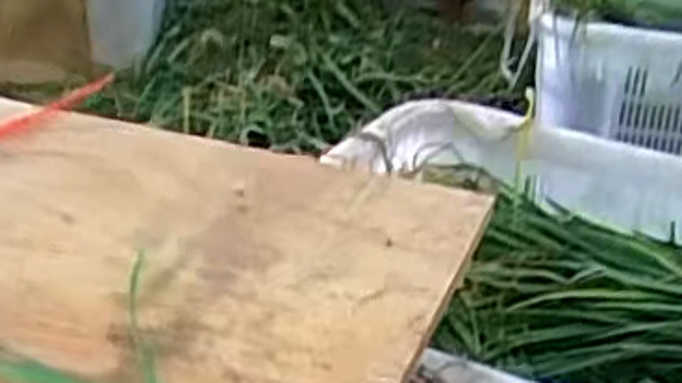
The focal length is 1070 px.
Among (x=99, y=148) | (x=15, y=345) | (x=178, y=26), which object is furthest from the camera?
(x=178, y=26)

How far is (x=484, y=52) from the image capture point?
1765 millimetres

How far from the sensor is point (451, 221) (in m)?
0.600

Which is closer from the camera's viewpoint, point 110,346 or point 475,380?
point 110,346

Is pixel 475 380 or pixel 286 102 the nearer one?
pixel 475 380

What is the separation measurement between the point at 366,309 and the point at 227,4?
1.386m

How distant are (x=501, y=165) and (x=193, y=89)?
762 millimetres

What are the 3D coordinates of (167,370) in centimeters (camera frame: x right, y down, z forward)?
(-7.5, 7.8, 47.5)

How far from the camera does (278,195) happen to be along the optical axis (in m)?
0.613

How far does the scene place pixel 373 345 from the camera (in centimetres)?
49.1

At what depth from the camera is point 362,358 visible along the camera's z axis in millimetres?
483

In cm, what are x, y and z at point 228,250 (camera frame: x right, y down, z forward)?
(-5.8, 3.1, 56.8)

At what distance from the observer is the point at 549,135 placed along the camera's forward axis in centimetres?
108.6

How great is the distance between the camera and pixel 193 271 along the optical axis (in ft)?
1.793

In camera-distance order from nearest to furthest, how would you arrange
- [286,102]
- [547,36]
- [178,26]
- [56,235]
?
[56,235], [547,36], [286,102], [178,26]

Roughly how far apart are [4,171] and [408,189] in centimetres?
22.6

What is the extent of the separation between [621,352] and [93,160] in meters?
0.458

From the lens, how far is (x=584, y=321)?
89.9 centimetres

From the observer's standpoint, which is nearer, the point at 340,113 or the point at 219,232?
the point at 219,232

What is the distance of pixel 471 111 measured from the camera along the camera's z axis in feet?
3.589

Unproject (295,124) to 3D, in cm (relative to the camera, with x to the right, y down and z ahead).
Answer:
(-6.9, -10.3, 169.0)

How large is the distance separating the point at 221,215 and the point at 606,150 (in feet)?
1.824

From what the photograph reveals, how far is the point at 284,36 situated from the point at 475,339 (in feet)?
3.124
